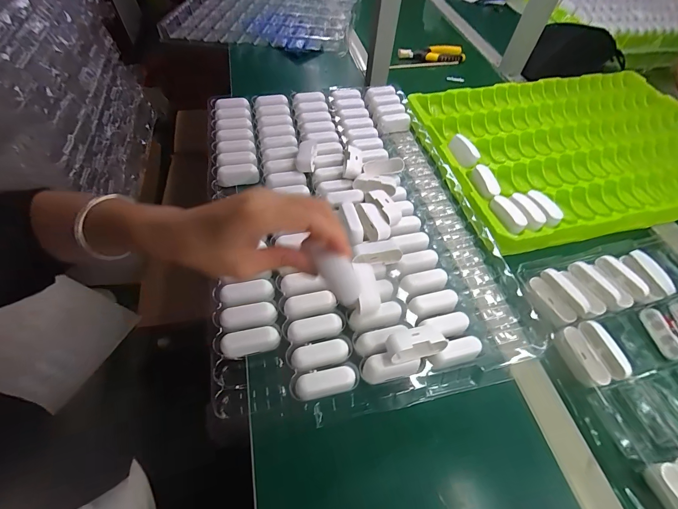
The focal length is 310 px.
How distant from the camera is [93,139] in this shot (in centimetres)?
72.1

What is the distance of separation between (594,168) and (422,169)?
0.330m

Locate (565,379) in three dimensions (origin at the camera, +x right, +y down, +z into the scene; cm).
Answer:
(27.2, 15.0, 37.0)

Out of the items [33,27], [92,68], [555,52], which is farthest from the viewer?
[92,68]

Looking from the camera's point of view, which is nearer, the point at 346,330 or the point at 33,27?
the point at 346,330

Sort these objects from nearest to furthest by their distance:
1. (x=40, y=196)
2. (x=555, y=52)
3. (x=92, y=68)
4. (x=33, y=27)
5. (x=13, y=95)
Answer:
(x=40, y=196) → (x=13, y=95) → (x=33, y=27) → (x=555, y=52) → (x=92, y=68)

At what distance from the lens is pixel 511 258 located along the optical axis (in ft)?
1.577

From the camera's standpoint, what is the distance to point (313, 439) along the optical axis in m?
0.303

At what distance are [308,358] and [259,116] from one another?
445 millimetres

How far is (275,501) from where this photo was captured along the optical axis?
278 mm

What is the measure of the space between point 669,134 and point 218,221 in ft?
2.842

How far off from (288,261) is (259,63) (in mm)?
752

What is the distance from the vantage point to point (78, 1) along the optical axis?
77.1 centimetres

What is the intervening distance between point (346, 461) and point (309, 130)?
497 millimetres

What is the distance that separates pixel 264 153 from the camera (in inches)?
20.26

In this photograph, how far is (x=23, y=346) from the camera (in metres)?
0.522

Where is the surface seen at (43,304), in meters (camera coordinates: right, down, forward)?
(-0.549, 0.094, 0.574)

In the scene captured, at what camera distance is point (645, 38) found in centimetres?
83.1

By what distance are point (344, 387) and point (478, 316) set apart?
19.6 cm

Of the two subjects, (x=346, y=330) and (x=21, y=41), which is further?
(x=21, y=41)

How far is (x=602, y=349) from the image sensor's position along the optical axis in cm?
35.1

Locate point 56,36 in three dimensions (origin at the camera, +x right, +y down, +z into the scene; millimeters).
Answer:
(-602, -465, 657)

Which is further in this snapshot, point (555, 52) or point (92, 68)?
point (92, 68)
